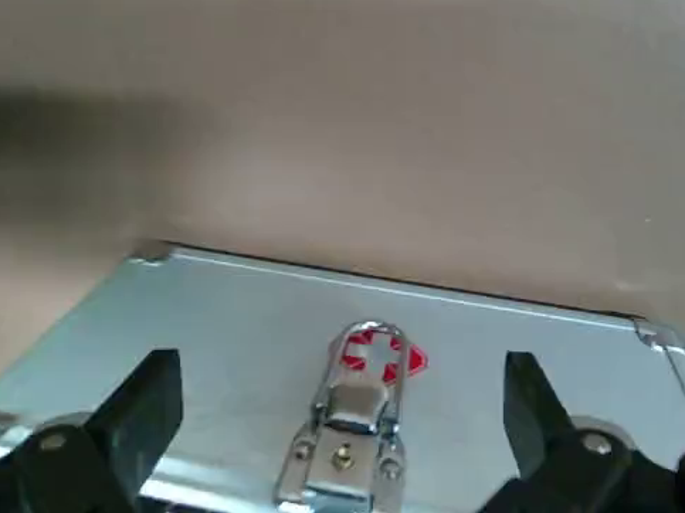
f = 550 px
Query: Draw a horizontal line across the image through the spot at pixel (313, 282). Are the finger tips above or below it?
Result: below
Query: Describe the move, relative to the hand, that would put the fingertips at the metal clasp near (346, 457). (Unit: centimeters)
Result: 0.0 to the right / 2.4 down / 0.9 back
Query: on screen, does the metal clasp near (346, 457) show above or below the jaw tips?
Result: below
